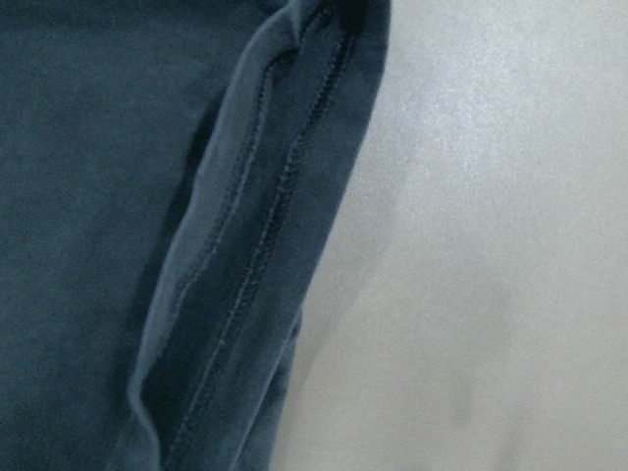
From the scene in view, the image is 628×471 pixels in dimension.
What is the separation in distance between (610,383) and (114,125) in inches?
8.24

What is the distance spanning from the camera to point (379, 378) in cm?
16.8

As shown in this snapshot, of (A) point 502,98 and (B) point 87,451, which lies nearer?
(B) point 87,451

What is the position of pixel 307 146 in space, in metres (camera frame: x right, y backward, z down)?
(-0.003, -0.151, -0.029)

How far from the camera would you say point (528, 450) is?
0.174 meters

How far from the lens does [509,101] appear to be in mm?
181

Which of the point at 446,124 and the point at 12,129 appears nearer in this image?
the point at 12,129

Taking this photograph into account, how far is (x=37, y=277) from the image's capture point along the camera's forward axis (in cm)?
14.4

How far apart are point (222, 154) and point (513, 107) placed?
0.117 m

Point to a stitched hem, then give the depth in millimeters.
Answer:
(265, 196), 151 millimeters

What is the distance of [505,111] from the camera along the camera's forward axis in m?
0.180

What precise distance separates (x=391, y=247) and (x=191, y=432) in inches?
3.68

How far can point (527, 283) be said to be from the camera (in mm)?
178

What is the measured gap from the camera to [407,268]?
0.172 meters

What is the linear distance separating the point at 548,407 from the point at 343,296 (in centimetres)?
9.2

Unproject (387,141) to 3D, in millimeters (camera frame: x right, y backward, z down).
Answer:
(27, -173, -35)

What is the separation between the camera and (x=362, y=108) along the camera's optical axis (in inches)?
6.01
